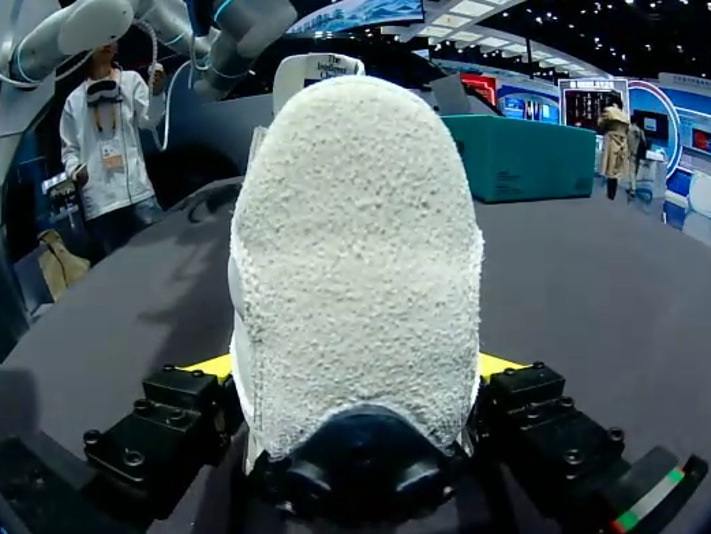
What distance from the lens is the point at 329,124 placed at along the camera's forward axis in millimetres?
59

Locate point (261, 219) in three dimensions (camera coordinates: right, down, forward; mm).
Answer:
(-21, -11, 62)

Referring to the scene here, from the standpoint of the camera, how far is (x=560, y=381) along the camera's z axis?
0.07 meters

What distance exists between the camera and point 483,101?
2.45 m

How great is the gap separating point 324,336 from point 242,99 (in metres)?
2.71

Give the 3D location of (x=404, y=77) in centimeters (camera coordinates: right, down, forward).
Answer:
(47.1, -178.7, 229.0)

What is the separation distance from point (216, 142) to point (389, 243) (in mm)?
2709

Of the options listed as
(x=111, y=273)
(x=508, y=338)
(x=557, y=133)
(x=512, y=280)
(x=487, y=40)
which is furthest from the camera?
(x=487, y=40)

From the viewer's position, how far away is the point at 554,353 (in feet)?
0.46

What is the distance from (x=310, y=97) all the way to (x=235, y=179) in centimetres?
90.7

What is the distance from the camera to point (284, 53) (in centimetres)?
202.1

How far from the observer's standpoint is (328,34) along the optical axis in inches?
79.10

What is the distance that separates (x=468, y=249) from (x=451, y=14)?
6.51 meters

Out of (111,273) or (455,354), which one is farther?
(111,273)

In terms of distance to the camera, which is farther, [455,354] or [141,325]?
[141,325]

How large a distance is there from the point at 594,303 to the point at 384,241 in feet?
0.71

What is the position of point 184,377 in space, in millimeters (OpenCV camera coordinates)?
(-51, 34, 71)

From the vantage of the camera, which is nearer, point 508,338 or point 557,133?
point 508,338

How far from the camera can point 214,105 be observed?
6.787 ft

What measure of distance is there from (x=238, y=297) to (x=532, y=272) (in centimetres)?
24.5

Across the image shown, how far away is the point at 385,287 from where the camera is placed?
0.06 m

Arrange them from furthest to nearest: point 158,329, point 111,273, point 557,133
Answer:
point 557,133 > point 111,273 > point 158,329

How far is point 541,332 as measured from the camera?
15.8 centimetres
